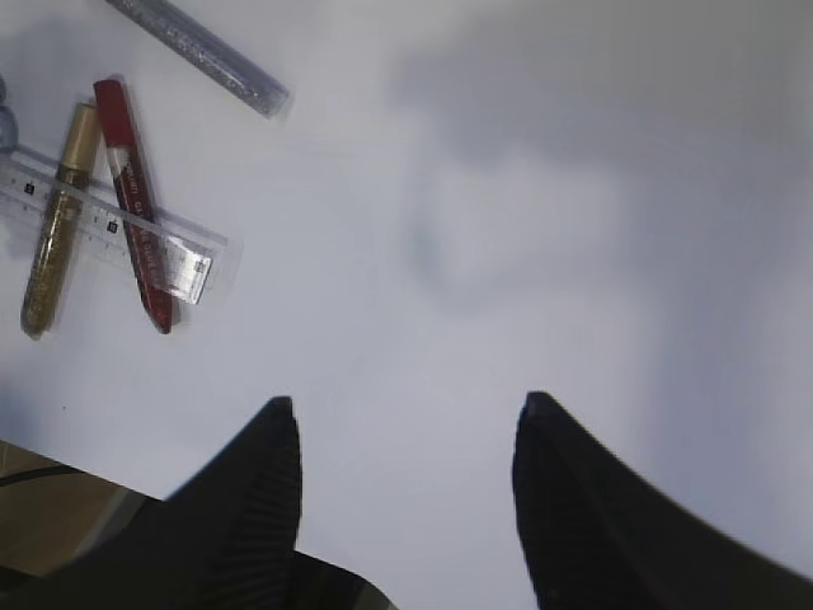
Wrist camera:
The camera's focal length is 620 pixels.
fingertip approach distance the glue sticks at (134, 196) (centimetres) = 21
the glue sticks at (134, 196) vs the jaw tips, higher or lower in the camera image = higher
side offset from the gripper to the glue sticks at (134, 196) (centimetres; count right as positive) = -13
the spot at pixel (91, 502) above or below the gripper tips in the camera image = below
